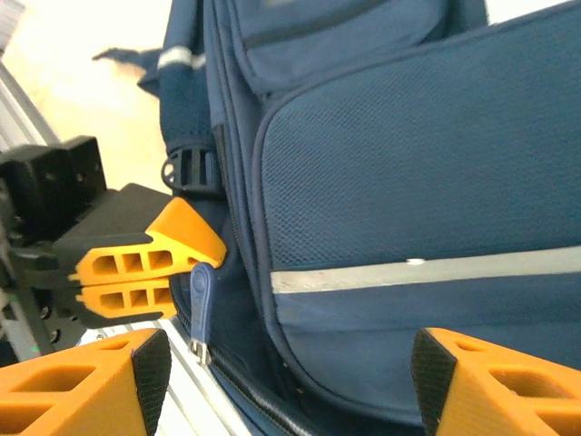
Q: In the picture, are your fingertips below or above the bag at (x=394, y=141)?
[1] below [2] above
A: [1] below
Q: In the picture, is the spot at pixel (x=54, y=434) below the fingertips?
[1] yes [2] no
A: [1] yes
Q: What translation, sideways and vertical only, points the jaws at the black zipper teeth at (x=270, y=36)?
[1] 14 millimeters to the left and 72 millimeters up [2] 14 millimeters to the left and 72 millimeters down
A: [1] 14 millimeters to the left and 72 millimeters up
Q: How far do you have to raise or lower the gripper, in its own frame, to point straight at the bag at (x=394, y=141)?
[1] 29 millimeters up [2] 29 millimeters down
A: [1] 29 millimeters up
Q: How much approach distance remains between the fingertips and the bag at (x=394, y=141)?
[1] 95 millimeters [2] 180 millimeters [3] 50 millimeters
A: [1] 95 millimeters
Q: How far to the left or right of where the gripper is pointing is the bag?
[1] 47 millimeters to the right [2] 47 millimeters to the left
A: [1] 47 millimeters to the right
